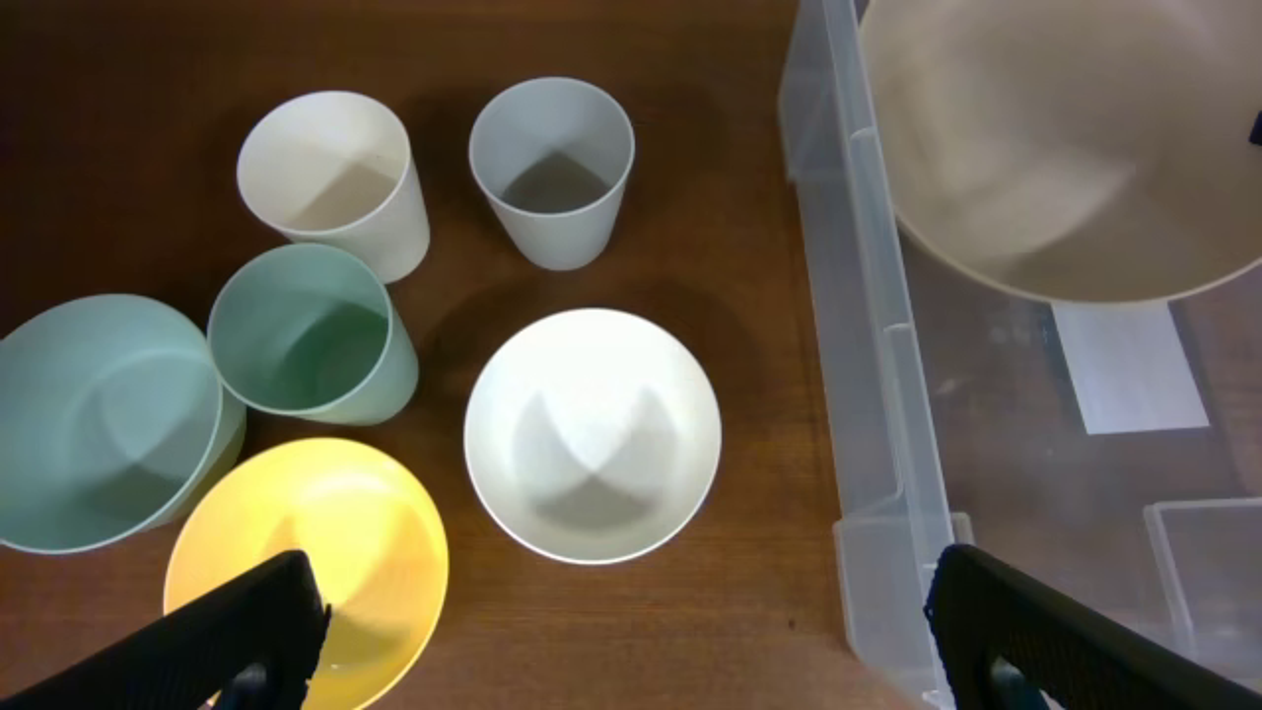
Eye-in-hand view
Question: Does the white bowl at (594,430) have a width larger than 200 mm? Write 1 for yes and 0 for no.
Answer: 0

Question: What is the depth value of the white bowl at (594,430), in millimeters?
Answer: The camera is separated from the white bowl at (594,430) by 345 mm.

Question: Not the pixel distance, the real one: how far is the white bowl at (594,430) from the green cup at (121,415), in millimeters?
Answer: Going straight from the white bowl at (594,430) to the green cup at (121,415) covers 250 mm.

